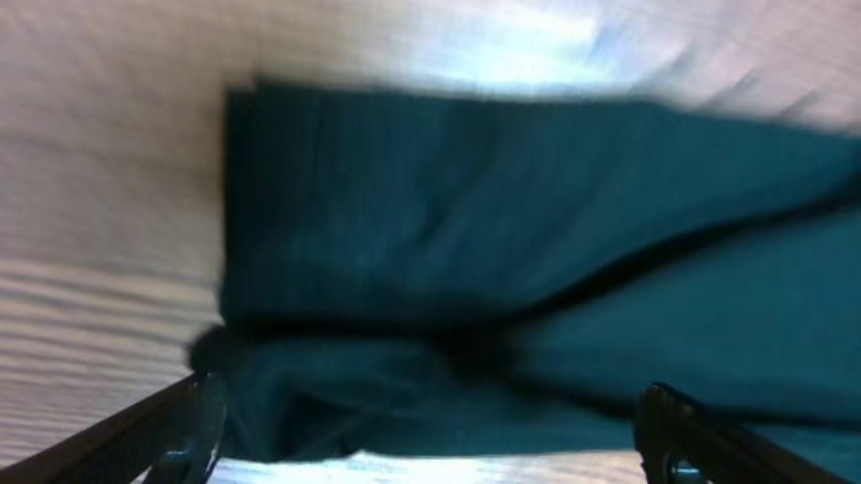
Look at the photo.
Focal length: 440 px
1. how far do I still have to push forward to be even with the dark cloth near column 506, row 260
Roughly 77 mm
2. Tell me the sideways distance I'd have to cover to line up with the dark cloth near column 506, row 260.
Right 29 mm
